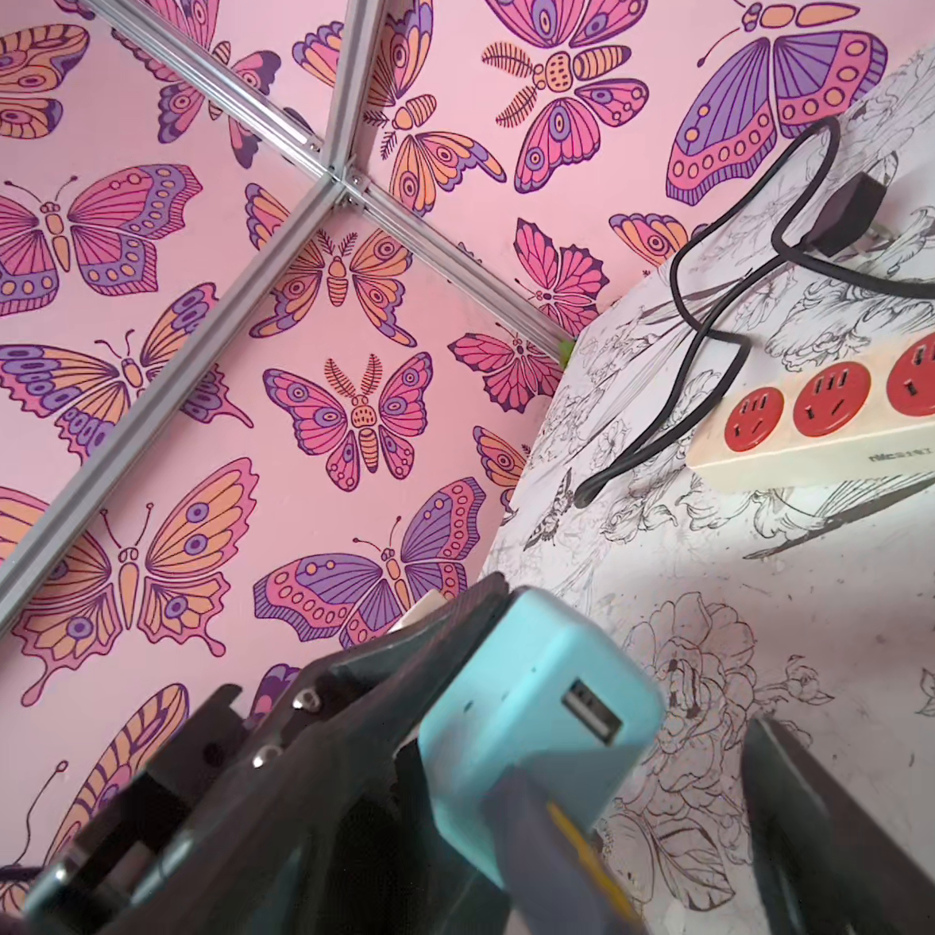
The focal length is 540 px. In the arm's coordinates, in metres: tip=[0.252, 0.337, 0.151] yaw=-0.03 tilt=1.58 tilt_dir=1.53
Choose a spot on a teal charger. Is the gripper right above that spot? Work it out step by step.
Teal charger: at (549, 705)
Where the gripper would land: (542, 754)
Gap right in the image ≈ 0.009 m
Gap up in the image ≈ 0.000 m
Image right, in the arm's axes = (cos(yaw), sin(yaw)) = (cos(-0.03), sin(-0.03)) = (1.000, -0.030)
Image up, in the arm's axes = (-sin(yaw), cos(yaw)) = (0.030, 1.000)
Move = gap right × image right + gap up × image up = 0.009 × (1.000, -0.030) + 0.000 × (0.030, 1.000) = (0.009, 0.000) m
New position = tip + move = (0.252, 0.337) + (0.009, 0.000) = (0.261, 0.337) m
Length of the move = √(0.009² + 0.000²) = 0.009 m
Lined up (within 0.02 m)? 0.009 < 0.02, so yes
